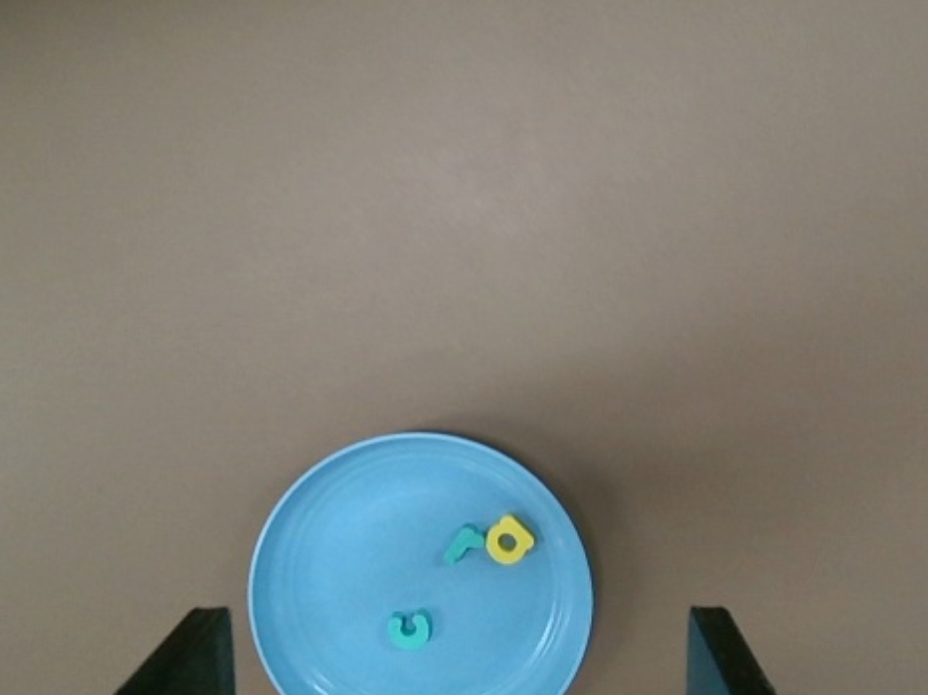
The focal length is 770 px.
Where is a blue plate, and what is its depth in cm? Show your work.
Location: (353, 542)
Endpoints: (249, 600), (592, 600)
Span in pixels = 592 - 249 = 343 px
Real span ≈ 19.7 cm
Distance = focal length * real span / span in pixels = 770 * 19.7 / 343 = 44.2 cm
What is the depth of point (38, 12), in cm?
44.5
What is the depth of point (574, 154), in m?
0.445
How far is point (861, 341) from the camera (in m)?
0.450
